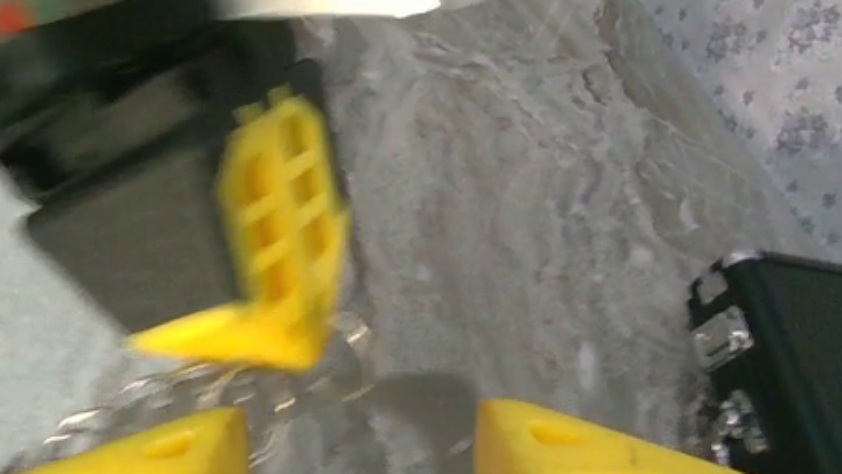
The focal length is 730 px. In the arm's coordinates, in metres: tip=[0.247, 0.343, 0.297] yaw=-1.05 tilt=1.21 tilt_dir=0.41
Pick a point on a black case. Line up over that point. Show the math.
Black case: at (824, 357)
Spot straight below the gripper: below the image
Offset right in the image ≈ 0.329 m
Offset up in the image ≈ 0.158 m
Image right, in the arm's axes = (cos(yaw), sin(yaw)) = (cos(-1.05), sin(-1.05)) = (0.498, -0.867)
Image up, in the arm's axes = (-sin(yaw), cos(yaw)) = (0.867, 0.498)
Move = offset right × image right + offset up × image up = 0.329 × (0.498, -0.867) + 0.158 × (0.867, 0.498) = (0.301, -0.207) m
Target = tip + move = (0.247, 0.343) + (0.301, -0.207) = (0.548, 0.136) m
Length of the move = √(0.301² + (-0.207)²) = 0.365 m
Lined up to begin with (within 0.02 m)? 0.365 ≥ 0.02, so no
